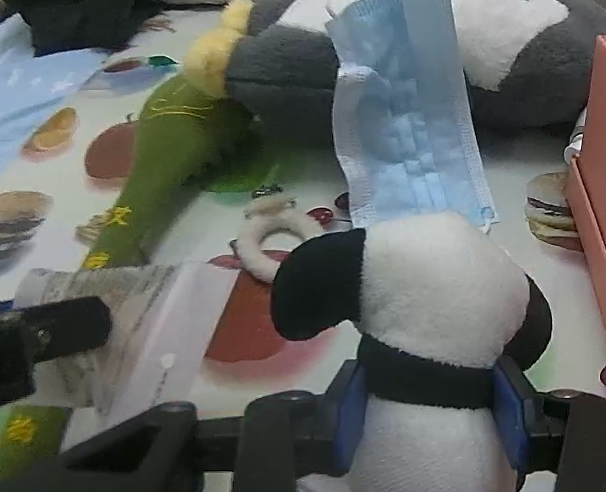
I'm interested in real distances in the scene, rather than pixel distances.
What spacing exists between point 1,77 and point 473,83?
639 millimetres

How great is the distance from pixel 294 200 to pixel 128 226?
113 mm

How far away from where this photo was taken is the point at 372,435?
13.0cm

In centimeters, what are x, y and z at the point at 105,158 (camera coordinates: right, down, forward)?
(-17.7, -7.4, 46.0)

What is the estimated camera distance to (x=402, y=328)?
13.8 centimetres

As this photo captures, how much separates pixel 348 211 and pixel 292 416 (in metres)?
0.28

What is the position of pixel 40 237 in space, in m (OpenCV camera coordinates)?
(-0.209, -0.006, 0.398)

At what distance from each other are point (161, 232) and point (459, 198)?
8.09 inches

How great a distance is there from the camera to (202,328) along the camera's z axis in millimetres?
200

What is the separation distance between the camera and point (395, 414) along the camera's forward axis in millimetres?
131

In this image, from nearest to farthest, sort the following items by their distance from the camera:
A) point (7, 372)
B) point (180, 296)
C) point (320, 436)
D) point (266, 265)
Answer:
1. point (320, 436)
2. point (7, 372)
3. point (180, 296)
4. point (266, 265)

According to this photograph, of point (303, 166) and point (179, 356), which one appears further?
point (303, 166)

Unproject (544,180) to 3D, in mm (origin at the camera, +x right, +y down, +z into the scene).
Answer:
(169, -47, 360)

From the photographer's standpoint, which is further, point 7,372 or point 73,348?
point 73,348

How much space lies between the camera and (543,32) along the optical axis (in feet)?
1.06

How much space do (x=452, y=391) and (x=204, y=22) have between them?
0.62 metres

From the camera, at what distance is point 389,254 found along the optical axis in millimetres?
144

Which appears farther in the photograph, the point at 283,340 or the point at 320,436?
the point at 283,340

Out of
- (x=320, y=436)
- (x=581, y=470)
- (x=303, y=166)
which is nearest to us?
(x=581, y=470)

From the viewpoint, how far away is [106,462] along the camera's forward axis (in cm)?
7.9

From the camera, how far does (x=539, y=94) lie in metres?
0.34

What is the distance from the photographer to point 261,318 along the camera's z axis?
1.018ft

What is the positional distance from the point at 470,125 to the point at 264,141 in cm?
16.4
